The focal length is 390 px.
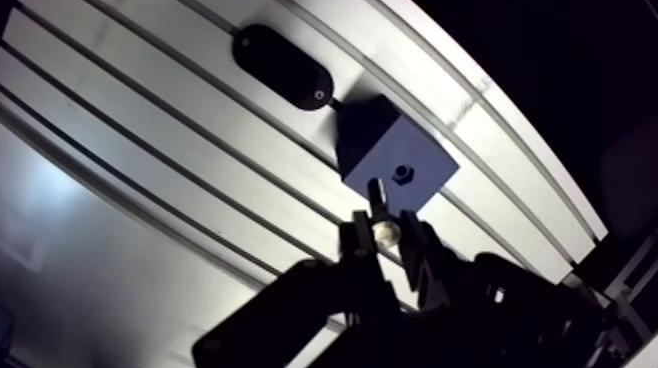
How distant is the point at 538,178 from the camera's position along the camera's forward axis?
1.349ft

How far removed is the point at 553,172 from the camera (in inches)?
16.16

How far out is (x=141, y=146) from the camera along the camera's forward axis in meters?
0.367

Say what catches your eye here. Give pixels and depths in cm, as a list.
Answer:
- black oval fixture [283, 66]: 32.9 cm
- blue block [380, 146]: 30.7 cm

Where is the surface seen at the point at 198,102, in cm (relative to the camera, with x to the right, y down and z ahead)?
(-12.5, -7.9, 35.0)

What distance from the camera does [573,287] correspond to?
6.228 feet

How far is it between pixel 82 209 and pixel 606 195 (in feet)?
4.581

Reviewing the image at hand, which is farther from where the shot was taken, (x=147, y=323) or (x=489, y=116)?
(x=147, y=323)

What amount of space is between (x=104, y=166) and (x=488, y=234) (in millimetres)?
461

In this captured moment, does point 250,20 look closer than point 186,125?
Yes

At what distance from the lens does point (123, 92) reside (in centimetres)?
33.8

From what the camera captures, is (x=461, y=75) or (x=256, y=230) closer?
(x=461, y=75)

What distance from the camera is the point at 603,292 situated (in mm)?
1967

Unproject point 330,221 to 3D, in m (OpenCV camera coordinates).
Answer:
(0.002, 0.041, 0.422)

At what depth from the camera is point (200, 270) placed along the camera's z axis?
0.429 meters

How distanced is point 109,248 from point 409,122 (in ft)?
1.214

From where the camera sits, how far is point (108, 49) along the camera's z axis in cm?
31.6

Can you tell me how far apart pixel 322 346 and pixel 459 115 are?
354mm
